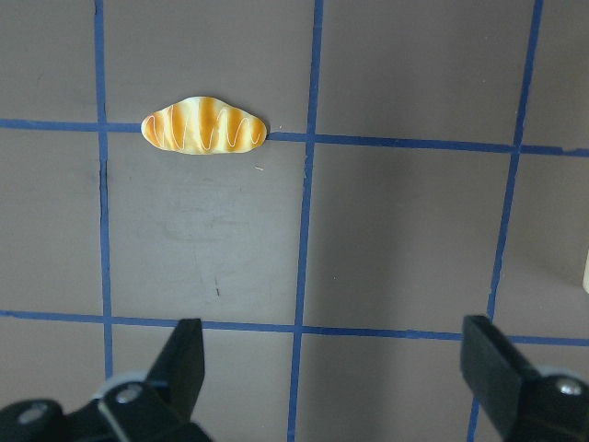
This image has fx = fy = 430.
distance camera to the spot at pixel (323, 63): 47.8 cm
range the spot at pixel (225, 215) to the spot at pixel (137, 310): 16.7 cm
range to the spot at pixel (109, 417): 9.1 cm
